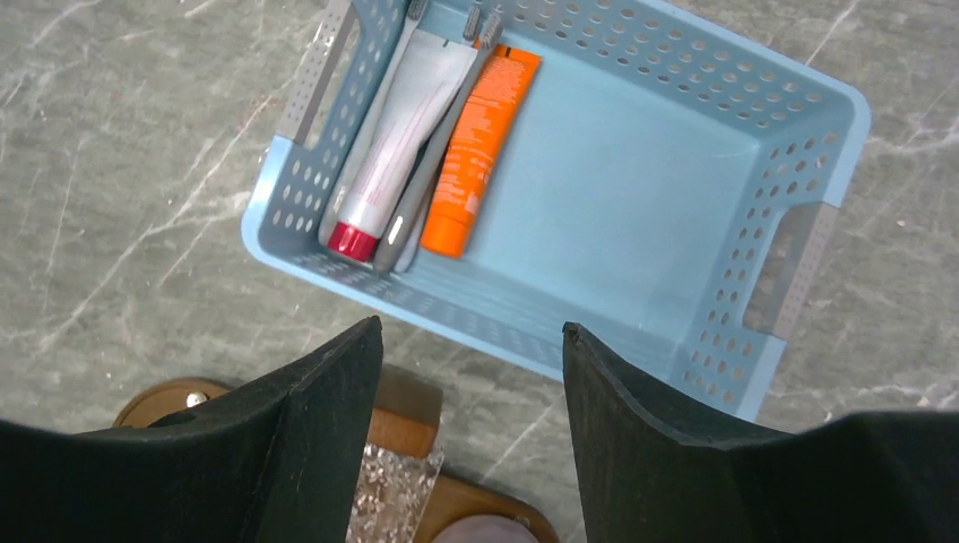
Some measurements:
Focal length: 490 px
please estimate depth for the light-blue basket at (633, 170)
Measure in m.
About 0.346 meters.
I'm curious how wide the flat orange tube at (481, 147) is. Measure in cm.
That'd be about 3.4 centimeters.
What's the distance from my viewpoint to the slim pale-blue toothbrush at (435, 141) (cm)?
The slim pale-blue toothbrush at (435, 141) sits about 32.2 centimeters away.
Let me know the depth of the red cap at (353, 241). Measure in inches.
Roughly 12.1 inches from the viewpoint.
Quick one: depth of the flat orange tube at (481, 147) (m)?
It's 0.316 meters away.
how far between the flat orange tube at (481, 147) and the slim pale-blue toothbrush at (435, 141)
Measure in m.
I get 0.031 meters.
